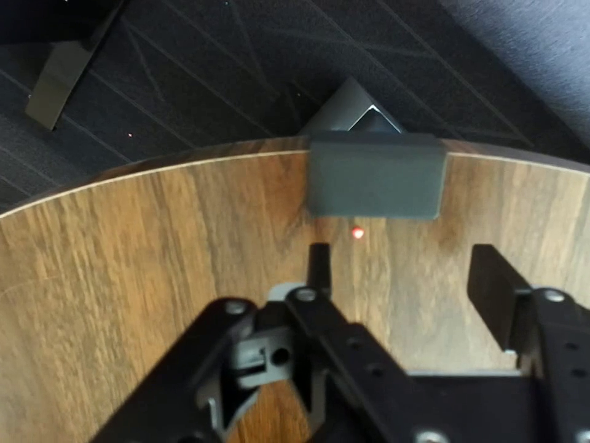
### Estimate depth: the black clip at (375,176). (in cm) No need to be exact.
Somewhere near 17 cm.

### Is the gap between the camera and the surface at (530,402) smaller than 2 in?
no

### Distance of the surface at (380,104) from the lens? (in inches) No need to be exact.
Approximately 46 in.

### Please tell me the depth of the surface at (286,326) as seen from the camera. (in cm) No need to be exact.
Roughly 11 cm.

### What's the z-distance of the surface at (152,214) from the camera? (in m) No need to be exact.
0.18 m, roughly.

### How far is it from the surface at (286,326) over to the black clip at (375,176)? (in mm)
I'd say 74 mm.

